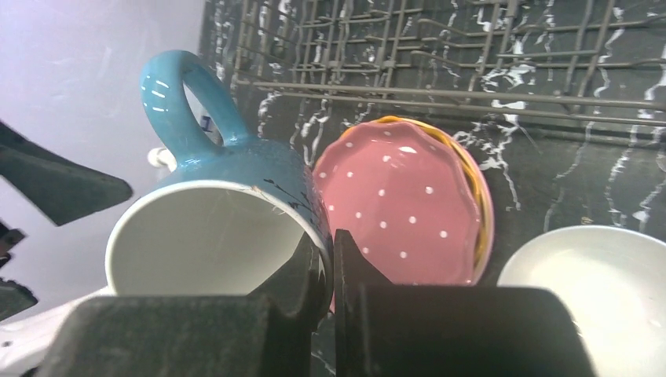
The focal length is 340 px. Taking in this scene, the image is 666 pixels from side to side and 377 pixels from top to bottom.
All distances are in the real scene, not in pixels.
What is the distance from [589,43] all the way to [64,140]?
77.3 cm

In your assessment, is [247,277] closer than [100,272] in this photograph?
Yes

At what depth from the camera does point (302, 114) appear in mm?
475

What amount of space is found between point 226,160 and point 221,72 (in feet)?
1.836

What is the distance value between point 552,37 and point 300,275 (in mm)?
306

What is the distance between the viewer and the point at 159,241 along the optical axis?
13.5 centimetres

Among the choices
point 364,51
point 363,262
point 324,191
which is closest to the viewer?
point 363,262

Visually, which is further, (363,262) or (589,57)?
(589,57)

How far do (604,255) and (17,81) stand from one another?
0.792m

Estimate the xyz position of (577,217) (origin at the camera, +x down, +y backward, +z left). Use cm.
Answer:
(2.0, -26.7, -19.3)

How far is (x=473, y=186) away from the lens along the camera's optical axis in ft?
0.897

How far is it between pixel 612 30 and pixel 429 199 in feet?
0.609

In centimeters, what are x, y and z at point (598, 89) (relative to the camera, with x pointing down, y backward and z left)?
(-7.9, -25.9, -20.4)

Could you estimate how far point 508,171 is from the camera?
300mm

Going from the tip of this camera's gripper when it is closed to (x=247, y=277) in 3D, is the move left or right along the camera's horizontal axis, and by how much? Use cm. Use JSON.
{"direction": "left", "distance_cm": 4.0}

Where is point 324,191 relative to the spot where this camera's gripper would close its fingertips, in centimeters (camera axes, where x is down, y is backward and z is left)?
(-2.0, -23.0, 0.8)

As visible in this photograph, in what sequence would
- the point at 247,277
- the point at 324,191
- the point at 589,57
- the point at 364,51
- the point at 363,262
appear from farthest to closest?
1. the point at 364,51
2. the point at 324,191
3. the point at 589,57
4. the point at 247,277
5. the point at 363,262

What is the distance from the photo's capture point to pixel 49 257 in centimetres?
63.9

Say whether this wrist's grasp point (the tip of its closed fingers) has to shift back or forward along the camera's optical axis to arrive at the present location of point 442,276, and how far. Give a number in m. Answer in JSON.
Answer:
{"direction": "forward", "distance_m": 0.135}

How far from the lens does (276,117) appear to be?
513mm

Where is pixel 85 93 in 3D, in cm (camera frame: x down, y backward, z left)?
(-18.0, -61.6, 45.5)

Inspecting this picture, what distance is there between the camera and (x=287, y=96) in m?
0.497

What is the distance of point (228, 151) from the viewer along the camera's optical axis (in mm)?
132

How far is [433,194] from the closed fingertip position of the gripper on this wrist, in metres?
0.172

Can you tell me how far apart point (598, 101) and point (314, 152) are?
0.304 m

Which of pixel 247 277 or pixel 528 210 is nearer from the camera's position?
pixel 247 277

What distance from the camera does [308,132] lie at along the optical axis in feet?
1.537
